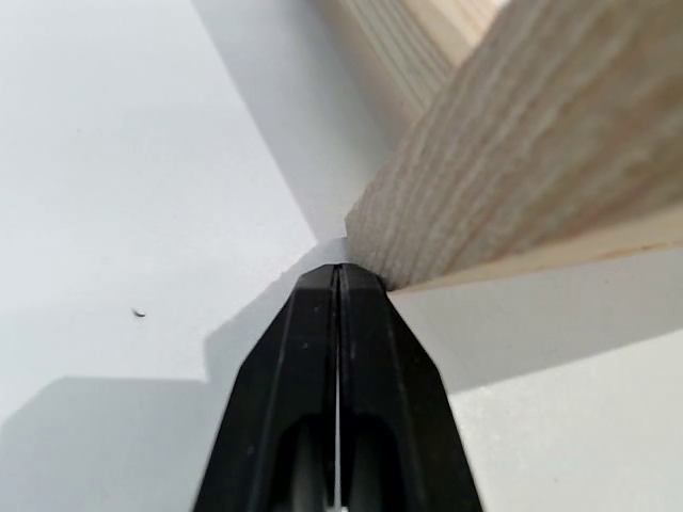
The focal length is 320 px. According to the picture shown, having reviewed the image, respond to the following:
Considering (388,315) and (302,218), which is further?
(302,218)

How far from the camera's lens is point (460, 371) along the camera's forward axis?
99 millimetres

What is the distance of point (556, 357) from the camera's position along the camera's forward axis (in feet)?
0.35

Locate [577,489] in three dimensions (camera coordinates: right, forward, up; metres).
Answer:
(0.069, 0.093, -0.065)

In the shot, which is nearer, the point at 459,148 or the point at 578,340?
the point at 459,148

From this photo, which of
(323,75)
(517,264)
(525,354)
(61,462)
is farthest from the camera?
(323,75)

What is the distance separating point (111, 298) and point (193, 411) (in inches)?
1.58

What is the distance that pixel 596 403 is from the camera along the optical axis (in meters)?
0.10

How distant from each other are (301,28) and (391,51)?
0.212 ft

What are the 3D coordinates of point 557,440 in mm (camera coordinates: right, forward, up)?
(65, 96, -52)

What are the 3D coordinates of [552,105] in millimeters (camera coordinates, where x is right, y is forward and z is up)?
(28, 43, 21)

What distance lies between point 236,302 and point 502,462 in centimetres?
8.9

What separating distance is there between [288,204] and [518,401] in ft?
0.32

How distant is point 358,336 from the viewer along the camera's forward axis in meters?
0.06

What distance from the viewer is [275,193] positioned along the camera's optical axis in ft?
0.37

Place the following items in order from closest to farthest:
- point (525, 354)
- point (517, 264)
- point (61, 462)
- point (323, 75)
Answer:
point (517, 264)
point (61, 462)
point (525, 354)
point (323, 75)

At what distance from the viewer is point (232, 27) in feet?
0.45

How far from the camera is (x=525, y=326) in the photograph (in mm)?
108

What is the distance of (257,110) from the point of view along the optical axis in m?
0.12

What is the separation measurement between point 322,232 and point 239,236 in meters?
0.03

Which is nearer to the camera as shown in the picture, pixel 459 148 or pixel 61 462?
pixel 459 148

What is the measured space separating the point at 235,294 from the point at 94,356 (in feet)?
0.13

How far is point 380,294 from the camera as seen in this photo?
0.240 feet
